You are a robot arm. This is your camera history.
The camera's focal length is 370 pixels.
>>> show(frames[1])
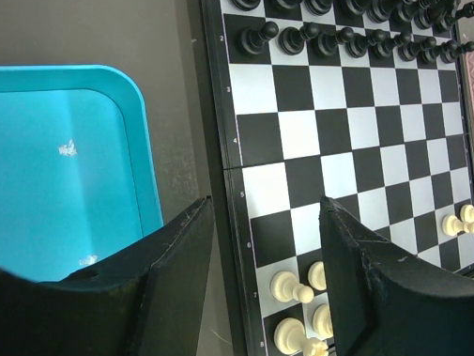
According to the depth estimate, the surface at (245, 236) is 10.0 in from the camera.
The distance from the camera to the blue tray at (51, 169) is 8.5 in.
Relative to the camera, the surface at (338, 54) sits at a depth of 11.7 in.
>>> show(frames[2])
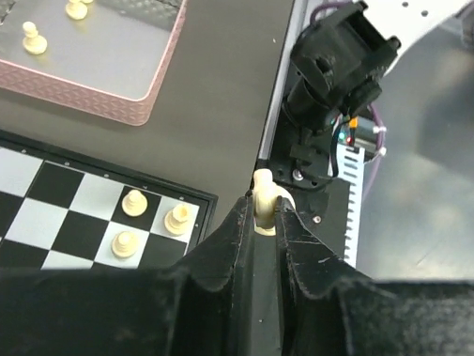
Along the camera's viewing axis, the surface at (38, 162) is 13.1 in out.
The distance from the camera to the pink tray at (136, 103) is 13.7 in.
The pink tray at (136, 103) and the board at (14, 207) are 5.3 in apart.
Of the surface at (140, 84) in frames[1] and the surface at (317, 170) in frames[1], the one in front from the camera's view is the surface at (140, 84) in frames[1].
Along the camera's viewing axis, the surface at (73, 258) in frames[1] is 8.6 in out.
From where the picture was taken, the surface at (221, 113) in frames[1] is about 9.7 in away.
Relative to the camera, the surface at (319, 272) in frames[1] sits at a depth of 10.8 in.
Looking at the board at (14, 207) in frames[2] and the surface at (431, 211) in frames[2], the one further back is the surface at (431, 211) in frames[2].
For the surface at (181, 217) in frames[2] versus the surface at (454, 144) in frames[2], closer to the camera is the surface at (181, 217) in frames[2].
